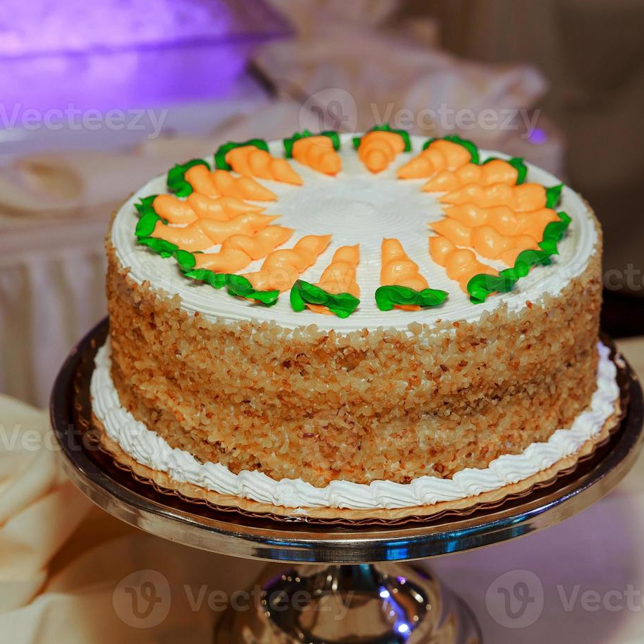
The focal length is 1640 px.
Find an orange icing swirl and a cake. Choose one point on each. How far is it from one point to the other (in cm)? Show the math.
Orange icing swirl: pixel (288, 264), depth ≈ 85.2 cm
Cake: pixel (351, 327), depth ≈ 80.7 cm
Offset in the image plane ≈ 4.6 cm
Depth offset = 85.2 - 80.7 = 4.5 cm
Distance = sqrt(offset in the image plane^2 + depth offset^2) = sqrt(4.6^2 + 4.5^2) = 6.4 cm
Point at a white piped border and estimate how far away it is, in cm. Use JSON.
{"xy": [341, 490], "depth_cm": 82.8}
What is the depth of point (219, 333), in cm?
81.9
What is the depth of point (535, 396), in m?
0.866
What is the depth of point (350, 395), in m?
0.817
